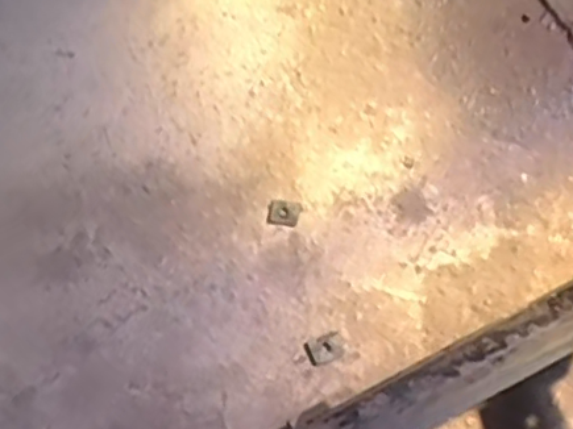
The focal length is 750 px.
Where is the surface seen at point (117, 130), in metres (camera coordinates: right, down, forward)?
(-0.226, -0.112, 0.999)

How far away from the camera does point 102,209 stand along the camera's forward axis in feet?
3.09

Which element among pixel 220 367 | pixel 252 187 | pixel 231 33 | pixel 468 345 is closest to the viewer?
pixel 468 345

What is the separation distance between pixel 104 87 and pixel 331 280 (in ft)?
1.40

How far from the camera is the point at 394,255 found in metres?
0.89

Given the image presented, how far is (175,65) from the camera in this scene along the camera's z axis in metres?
1.03

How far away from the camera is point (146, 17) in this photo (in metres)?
1.07

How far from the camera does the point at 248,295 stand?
878 mm

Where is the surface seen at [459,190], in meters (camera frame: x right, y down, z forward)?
(0.212, -0.030, 0.919)

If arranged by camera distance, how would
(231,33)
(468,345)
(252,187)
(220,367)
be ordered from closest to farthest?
(468,345) → (220,367) → (252,187) → (231,33)

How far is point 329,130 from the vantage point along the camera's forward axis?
3.204 feet

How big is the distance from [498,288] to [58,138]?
0.60m

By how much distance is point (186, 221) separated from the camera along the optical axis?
0.93 meters

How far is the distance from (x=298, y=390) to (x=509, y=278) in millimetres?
275

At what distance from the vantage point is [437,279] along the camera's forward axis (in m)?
0.87

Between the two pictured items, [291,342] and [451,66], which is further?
[451,66]

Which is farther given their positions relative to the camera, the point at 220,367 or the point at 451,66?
the point at 451,66

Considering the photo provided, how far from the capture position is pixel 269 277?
0.89 meters

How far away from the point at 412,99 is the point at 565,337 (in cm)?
38.8

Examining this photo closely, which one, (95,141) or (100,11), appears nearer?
(95,141)

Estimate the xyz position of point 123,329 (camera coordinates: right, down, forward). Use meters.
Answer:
(-0.190, 0.134, 0.869)

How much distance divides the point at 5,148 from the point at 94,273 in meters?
0.24

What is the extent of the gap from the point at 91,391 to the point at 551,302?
1.660 feet
